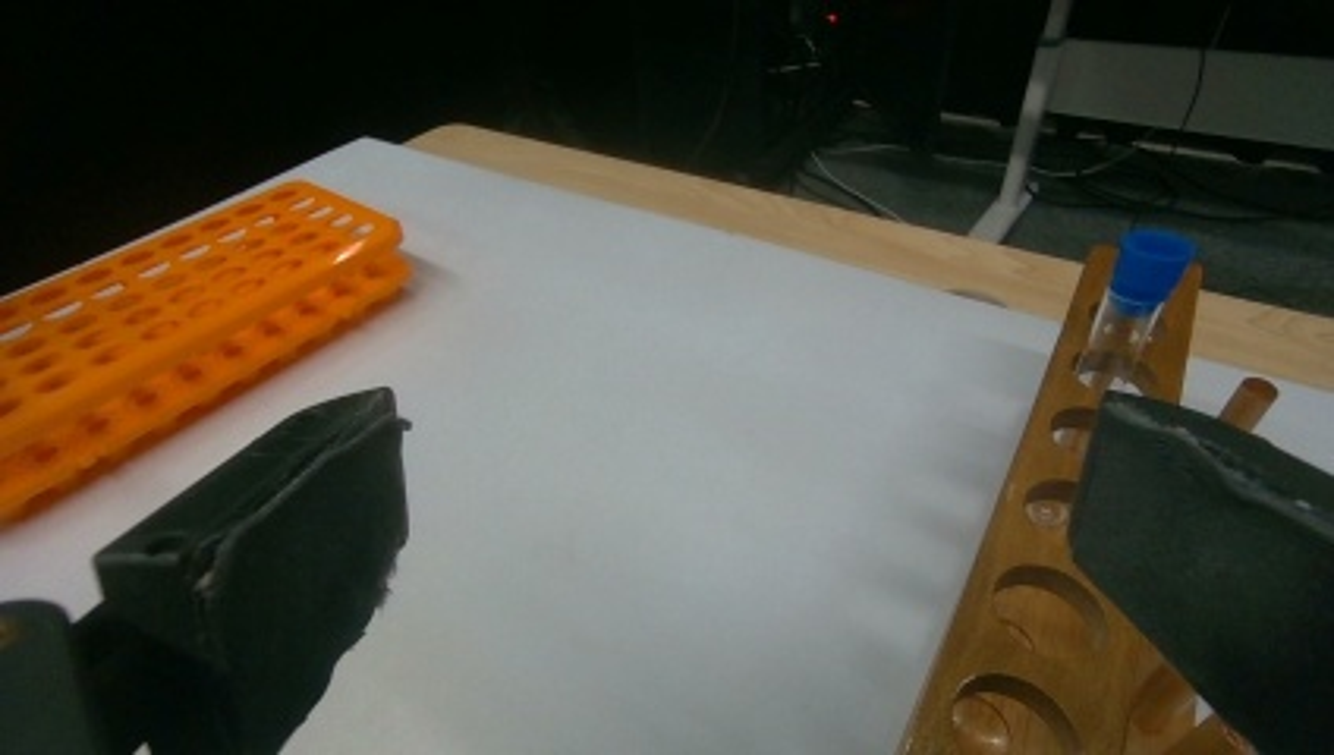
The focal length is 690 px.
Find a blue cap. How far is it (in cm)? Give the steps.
Position in the image: (1156, 256)
Endpoints: (1127, 307), (1165, 232)
Size in the image = sqrt((1165 - 1127)^2 + (307 - 232)^2) = 84 px
Real size: about 2.2 cm
Depth = focal length * real size / size in the image = 690 * 2.2 / 84 = 18.1 cm
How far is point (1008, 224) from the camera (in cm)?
156.6
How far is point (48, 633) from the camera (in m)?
0.050
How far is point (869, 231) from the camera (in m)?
0.475
